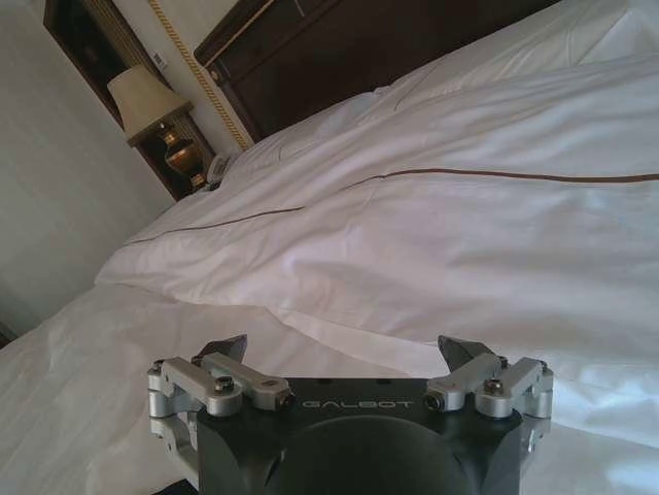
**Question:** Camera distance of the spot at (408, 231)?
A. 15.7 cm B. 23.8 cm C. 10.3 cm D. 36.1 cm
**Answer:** D.

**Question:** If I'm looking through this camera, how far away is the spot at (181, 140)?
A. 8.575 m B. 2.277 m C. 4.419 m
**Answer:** B.

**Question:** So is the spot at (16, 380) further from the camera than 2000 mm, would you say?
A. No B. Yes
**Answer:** A.

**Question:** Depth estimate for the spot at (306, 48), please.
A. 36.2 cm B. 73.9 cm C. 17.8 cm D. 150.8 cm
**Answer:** D.

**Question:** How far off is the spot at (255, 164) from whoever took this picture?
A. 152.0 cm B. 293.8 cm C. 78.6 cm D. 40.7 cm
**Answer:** A.

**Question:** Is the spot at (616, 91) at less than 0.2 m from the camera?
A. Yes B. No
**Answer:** B.

